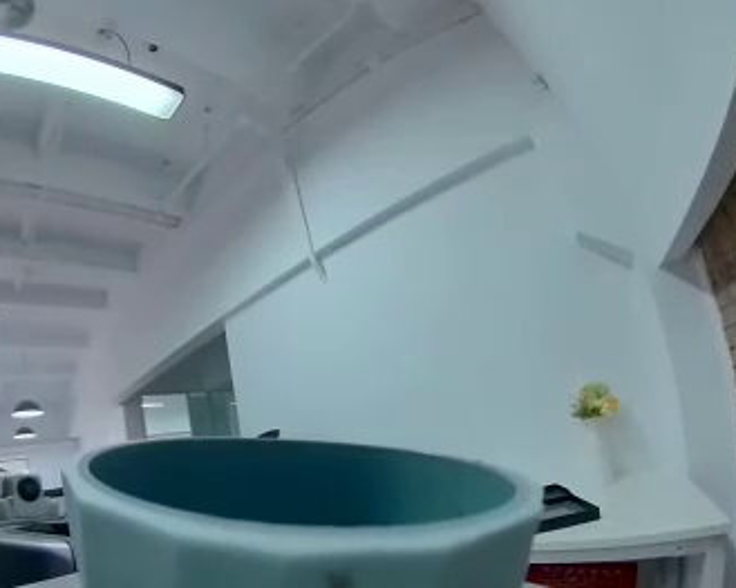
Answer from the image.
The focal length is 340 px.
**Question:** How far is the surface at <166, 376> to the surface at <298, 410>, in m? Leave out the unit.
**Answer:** 2.77

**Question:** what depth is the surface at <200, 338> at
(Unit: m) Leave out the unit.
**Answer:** 2.65

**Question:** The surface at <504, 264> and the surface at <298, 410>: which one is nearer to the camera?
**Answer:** surface at <504, 264>

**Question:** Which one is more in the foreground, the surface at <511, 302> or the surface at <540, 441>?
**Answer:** surface at <540, 441>

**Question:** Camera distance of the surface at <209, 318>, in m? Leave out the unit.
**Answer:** 2.50

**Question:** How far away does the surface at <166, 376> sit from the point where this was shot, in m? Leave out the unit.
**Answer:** 3.66

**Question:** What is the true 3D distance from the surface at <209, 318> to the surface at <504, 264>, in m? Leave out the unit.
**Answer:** 2.11

